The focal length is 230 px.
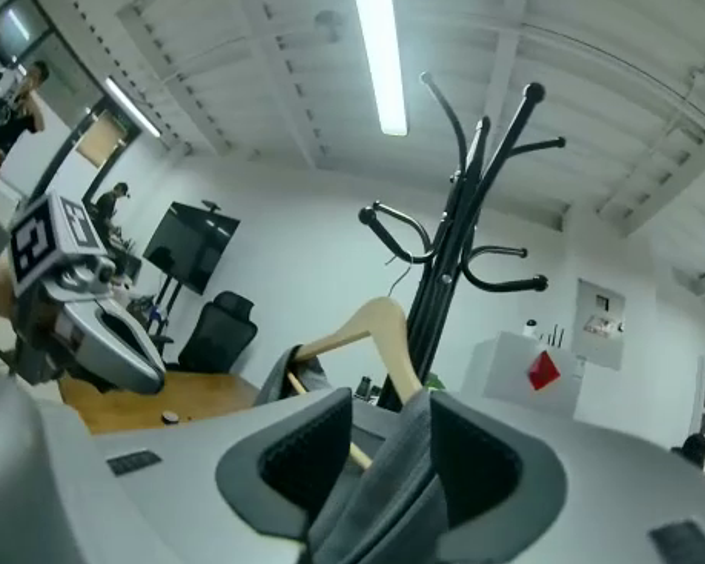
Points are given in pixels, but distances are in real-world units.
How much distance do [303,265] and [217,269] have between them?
0.969 metres

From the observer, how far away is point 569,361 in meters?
0.803

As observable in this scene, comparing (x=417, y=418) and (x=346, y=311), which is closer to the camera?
(x=417, y=418)

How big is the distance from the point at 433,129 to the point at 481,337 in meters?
1.630

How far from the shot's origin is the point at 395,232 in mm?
1892

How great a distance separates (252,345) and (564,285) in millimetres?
2483

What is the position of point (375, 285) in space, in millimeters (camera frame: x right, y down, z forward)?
(176, 24, 1768)

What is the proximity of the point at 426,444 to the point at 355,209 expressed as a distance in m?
2.093

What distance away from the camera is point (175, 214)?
2220 millimetres

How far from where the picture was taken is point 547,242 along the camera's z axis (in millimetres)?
1515

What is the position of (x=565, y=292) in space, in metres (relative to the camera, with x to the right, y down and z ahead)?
(1.519, 0.087, 1.244)

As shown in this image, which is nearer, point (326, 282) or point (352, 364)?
point (352, 364)

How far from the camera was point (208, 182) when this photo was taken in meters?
2.861

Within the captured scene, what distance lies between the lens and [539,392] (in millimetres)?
806

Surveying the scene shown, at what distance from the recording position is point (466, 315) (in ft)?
4.982

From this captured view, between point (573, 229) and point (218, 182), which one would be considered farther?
point (218, 182)

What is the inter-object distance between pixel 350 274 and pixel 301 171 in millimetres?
1448

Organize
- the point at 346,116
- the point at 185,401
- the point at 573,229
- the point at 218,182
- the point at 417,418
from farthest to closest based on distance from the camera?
the point at 218,182 > the point at 346,116 > the point at 573,229 > the point at 185,401 > the point at 417,418

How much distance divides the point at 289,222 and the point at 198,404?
1.773 m

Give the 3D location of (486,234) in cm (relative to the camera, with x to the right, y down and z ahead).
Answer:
(109.4, -39.6, 168.5)

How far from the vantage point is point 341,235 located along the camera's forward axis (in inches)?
78.80

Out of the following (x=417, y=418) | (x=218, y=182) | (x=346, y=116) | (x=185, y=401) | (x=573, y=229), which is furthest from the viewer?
(x=218, y=182)

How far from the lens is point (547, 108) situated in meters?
0.920
